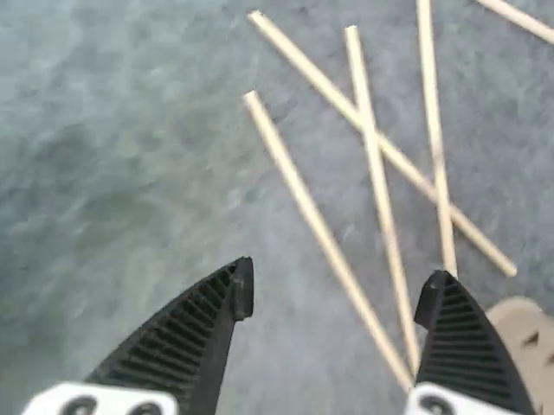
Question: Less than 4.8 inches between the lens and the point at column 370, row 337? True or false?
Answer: False

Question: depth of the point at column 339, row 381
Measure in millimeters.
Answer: ~215 millimeters

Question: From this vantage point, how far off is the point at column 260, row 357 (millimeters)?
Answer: ~209 millimeters

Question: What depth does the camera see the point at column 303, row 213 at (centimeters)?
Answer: ~20.3 centimeters

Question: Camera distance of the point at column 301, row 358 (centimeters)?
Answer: ~21.1 centimeters

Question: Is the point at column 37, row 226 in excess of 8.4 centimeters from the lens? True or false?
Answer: True

